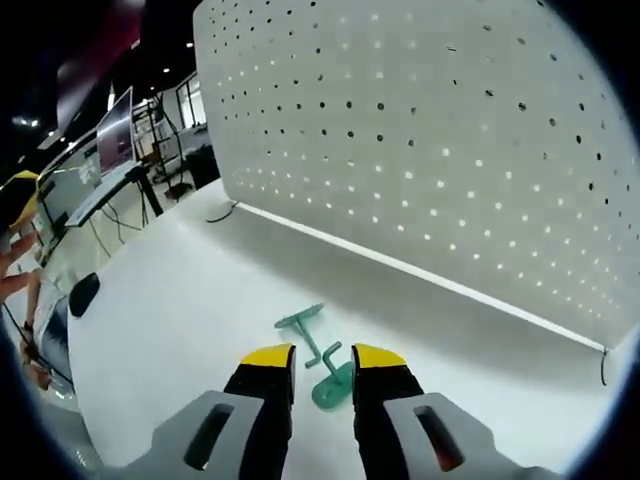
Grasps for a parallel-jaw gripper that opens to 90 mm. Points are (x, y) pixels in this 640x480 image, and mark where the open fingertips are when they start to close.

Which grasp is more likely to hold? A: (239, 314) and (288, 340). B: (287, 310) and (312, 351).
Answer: B

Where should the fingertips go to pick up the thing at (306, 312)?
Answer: [[297, 359], [307, 294]]

